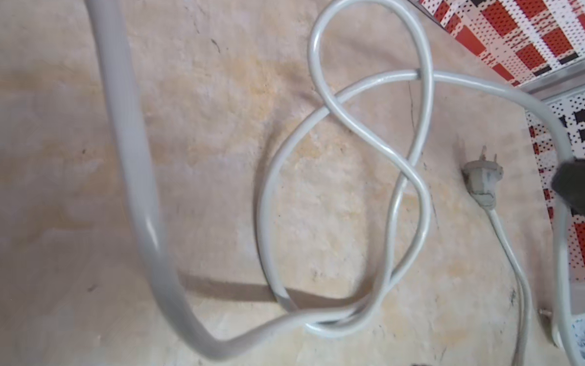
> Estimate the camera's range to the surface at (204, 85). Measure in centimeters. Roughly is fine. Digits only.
19
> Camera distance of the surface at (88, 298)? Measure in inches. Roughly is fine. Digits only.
5
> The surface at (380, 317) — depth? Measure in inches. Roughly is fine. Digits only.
9
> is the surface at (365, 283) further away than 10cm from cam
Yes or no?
Yes.
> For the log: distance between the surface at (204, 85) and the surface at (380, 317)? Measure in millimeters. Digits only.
188
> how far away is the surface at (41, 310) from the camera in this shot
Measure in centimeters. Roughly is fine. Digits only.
11
